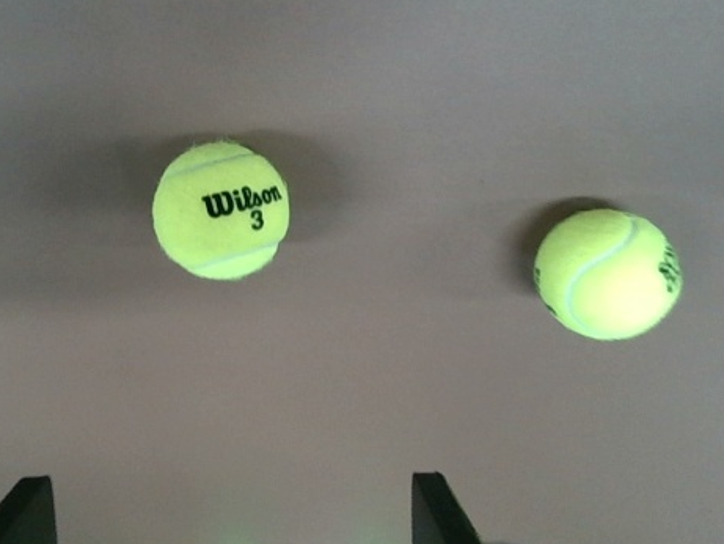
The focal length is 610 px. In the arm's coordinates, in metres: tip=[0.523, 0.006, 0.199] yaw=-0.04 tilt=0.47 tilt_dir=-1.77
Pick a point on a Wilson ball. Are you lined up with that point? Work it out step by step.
Wilson ball: pixel (220, 209)
Going straight down, the gripper lands at: (271, 219)
Error right in the picture ≈ -0.022 m
Error up in the picture ≈ 0.009 m
Picture right, in the arm's axes = (cos(yaw), sin(yaw)) = (cos(-0.04), sin(-0.04)) = (0.999, -0.040)
Picture up, in the arm's axes = (-sin(yaw), cos(yaw)) = (0.040, 0.999)
Move = error right × picture right + error up × picture up = -0.022 × (0.999, -0.040) + 0.009 × (0.040, 0.999) = (-0.022, 0.010) m
New position = tip + move = (0.523, 0.006) + (-0.022, 0.010) = (0.501, 0.016) m
Distance to move = √((-0.022)² + 0.010²) = 0.024 m
Lined up (within 0.02 m)? 0.024 ≥ 0.02, so no
